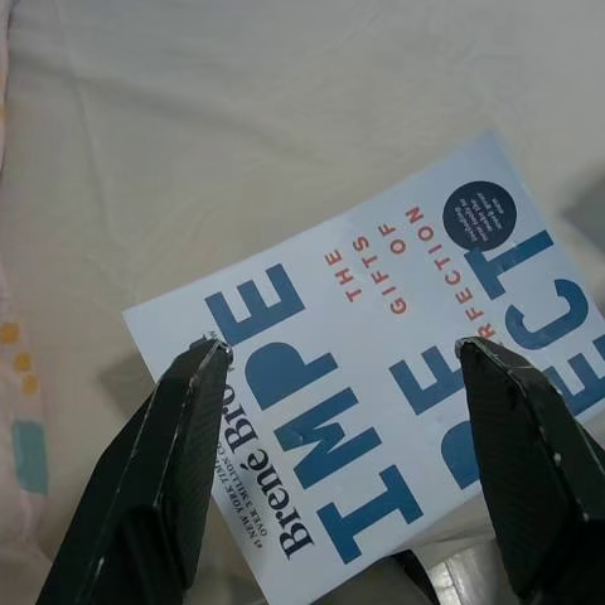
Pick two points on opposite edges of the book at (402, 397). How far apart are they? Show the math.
Actual size: about 14.7 cm
Opposite edges: (312, 228), (461, 506)
Apparent size = sqrt((461 - 312)^2 + (506 - 228)^2) = 315 px
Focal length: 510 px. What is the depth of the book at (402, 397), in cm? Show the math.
Distance = focal length * actual size / apparent size = 510 * 14.7 / 315 = 23.8 cm
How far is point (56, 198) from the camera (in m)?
0.348
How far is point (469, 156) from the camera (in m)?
0.261
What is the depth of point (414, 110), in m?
0.382
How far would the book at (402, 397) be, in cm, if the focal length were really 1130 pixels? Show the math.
Distance = focal length * actual size / apparent size = 1130 * 14.7 / 315 = 52.7 cm
